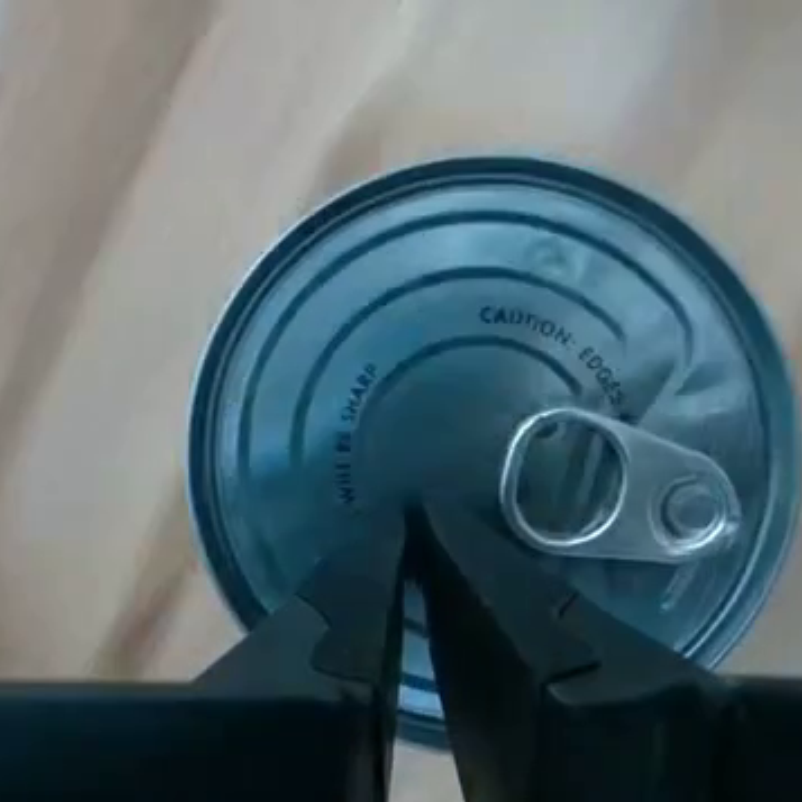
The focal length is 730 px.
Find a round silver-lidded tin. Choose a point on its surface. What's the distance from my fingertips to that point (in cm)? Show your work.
Where the fingertips would meet: pixel (422, 539), depth ≈ 11.0 cm
Round silver-lidded tin: pixel (488, 293), depth ≈ 10.8 cm
Forward = object depth - fingertip depth = 10.8 - 11.0 = -0.2 cm
Right of the fingertips ≈ 1.0 cm
Down from the fingertips ≈ -3.7 cm
Total distance = sqrt(forward^2 + right^2 + down^2) = sqrt((-0.2)^2 + 1.0^2 + (-3.7)^2) = 3.8 cm
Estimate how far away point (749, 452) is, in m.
0.107
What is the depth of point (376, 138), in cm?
12.2
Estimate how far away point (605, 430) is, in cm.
10.3
